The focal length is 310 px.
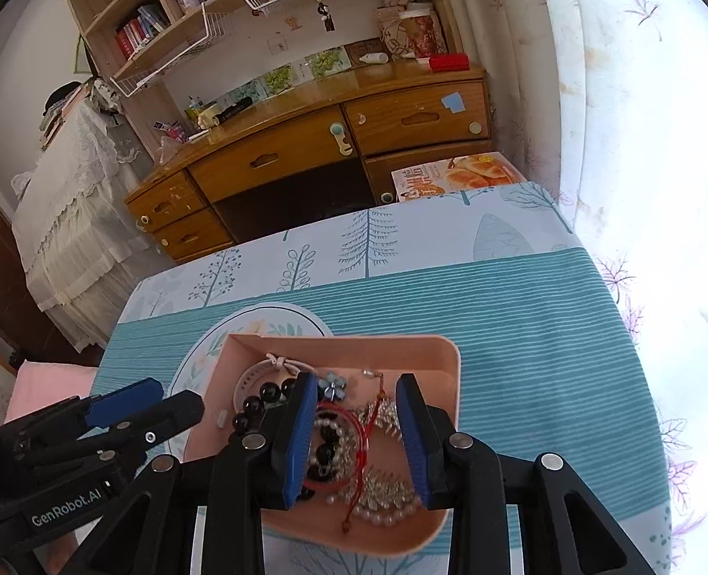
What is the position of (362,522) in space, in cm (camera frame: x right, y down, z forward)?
(0.5, 14.4, 14.9)

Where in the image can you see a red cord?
(364, 440)

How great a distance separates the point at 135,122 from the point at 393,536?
4.607 ft

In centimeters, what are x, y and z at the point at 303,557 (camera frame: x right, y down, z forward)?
(-3.4, 17.7, 14.2)

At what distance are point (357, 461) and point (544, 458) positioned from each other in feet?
0.405

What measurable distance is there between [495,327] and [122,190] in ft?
4.314

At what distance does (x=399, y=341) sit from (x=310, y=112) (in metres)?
0.656

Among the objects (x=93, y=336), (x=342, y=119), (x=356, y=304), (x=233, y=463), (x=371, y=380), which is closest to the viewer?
(x=233, y=463)

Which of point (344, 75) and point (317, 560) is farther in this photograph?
point (344, 75)

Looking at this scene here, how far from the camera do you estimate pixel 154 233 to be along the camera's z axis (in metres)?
0.955

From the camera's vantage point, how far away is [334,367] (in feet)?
0.752

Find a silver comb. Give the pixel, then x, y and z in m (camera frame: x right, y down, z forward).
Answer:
(387,491), at (0.020, 0.120, 0.153)

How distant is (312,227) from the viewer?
379mm

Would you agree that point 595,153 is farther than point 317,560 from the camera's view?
Yes

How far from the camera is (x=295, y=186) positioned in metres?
0.840

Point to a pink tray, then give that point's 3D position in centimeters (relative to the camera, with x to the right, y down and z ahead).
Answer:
[437,360], at (5.5, 4.8, 19.3)

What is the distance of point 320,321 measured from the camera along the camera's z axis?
0.273m

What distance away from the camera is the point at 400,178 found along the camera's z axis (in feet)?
1.899

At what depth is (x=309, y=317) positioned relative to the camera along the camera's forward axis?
0.919 ft

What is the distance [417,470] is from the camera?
2.79 inches
